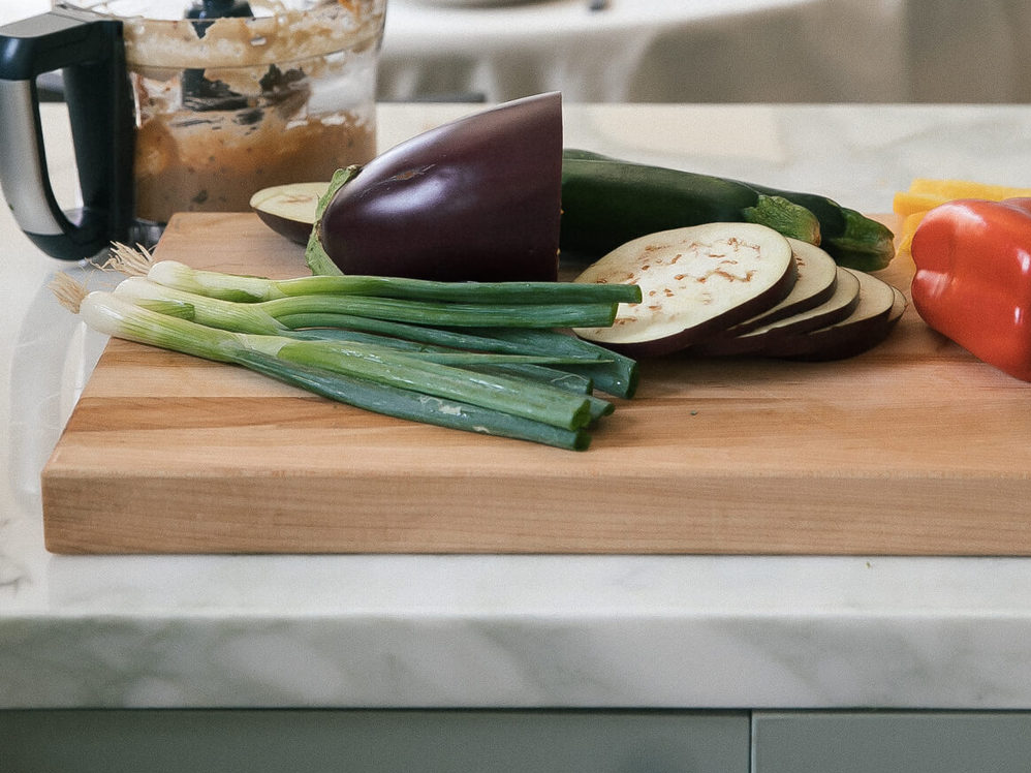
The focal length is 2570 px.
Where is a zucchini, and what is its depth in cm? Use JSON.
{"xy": [700, 201], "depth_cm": 123.2}
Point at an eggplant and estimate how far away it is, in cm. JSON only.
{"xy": [455, 203], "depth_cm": 116.5}
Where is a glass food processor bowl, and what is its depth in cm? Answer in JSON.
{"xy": [233, 67], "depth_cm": 131.2}
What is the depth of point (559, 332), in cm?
117.0
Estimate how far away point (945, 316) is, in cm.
117.1
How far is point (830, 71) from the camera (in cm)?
217.6
